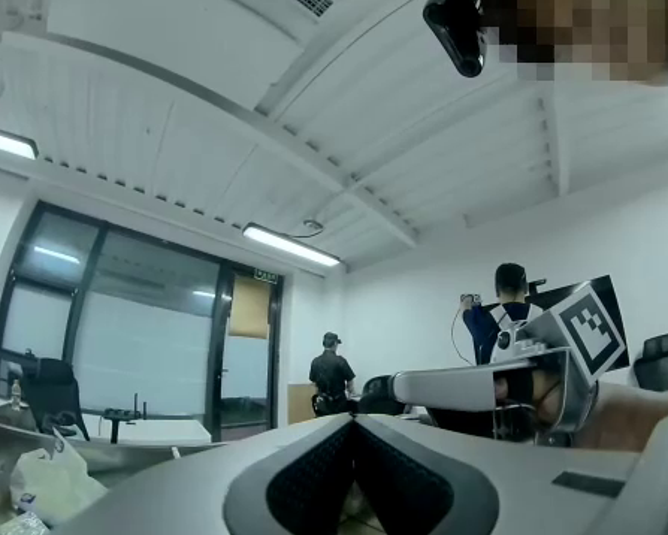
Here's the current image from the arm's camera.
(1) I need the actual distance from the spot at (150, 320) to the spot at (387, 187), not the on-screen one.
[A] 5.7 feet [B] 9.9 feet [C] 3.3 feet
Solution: [B]
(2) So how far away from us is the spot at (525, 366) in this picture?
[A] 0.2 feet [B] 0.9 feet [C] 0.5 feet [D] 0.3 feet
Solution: [D]
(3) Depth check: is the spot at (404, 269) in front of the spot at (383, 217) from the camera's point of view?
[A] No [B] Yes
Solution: [A]
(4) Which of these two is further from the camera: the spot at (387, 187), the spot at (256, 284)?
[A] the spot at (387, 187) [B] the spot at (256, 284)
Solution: [B]
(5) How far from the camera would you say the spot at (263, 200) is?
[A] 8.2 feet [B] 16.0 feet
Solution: [A]
